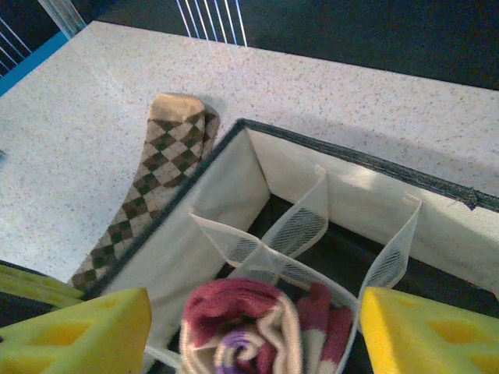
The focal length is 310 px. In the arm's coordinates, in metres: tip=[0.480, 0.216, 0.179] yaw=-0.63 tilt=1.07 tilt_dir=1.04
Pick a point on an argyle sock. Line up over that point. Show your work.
Argyle sock: at (148, 187)
Where the gripper would land: (281, 340)
Gap right in the image ≈ -0.143 m
Gap up in the image ≈ 0.168 m
Image right, in the arm's axes = (cos(yaw), sin(yaw)) = (cos(-0.63), sin(-0.63)) = (0.808, -0.589)
Image up, in the arm's axes = (-sin(yaw), cos(yaw)) = (0.589, 0.808)
Move = gap right × image right + gap up × image up = -0.143 × (0.808, -0.589) + 0.168 × (0.589, 0.808) = (-0.017, 0.220) m
New position = tip + move = (0.480, 0.216) + (-0.017, 0.220) = (0.463, 0.436) m
Distance to move = √((-0.017)² + 0.220²) = 0.221 m
Lined up before moving (within 0.02 m)? 0.221 ≥ 0.02, so no
